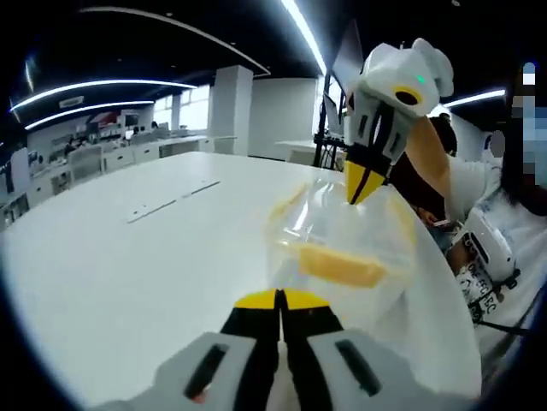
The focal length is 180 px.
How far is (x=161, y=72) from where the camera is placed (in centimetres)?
292.7

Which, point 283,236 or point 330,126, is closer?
point 283,236

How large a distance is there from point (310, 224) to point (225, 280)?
188 millimetres

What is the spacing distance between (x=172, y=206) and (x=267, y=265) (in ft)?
0.837

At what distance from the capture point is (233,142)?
13.821 feet

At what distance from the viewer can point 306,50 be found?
2.835 meters

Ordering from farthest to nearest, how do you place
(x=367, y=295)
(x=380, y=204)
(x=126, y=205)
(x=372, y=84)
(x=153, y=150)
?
1. (x=153, y=150)
2. (x=380, y=204)
3. (x=126, y=205)
4. (x=367, y=295)
5. (x=372, y=84)

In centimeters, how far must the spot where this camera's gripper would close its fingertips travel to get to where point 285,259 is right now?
10.7

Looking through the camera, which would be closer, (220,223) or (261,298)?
(261,298)

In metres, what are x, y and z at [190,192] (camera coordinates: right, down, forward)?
(-0.225, -0.033, 0.423)

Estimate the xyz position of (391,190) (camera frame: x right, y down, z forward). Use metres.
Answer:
(0.448, -0.058, 0.613)

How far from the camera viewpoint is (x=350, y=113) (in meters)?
0.177

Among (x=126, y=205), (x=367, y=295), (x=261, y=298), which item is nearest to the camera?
(x=261, y=298)

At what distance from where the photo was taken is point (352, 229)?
0.312 metres

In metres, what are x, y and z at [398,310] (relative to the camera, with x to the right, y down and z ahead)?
(0.136, 0.119, 0.143)

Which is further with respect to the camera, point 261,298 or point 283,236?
point 283,236

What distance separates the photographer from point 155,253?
0.203m

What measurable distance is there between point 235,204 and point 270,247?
6.45 inches

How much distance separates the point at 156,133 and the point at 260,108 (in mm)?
2961

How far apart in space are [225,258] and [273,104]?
5264 mm

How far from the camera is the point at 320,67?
10.904ft

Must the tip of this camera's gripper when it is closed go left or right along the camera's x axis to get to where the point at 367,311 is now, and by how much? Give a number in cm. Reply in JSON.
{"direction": "right", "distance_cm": 9.7}

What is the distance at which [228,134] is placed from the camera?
13.842 ft

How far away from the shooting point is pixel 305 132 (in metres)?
4.560

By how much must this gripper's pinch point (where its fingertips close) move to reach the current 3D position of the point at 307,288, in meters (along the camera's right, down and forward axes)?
(0.035, 0.042, 0.060)

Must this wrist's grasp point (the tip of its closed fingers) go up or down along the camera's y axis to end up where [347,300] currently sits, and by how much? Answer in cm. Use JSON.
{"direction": "down", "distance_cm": 5.3}

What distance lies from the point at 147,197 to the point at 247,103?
188.67 inches
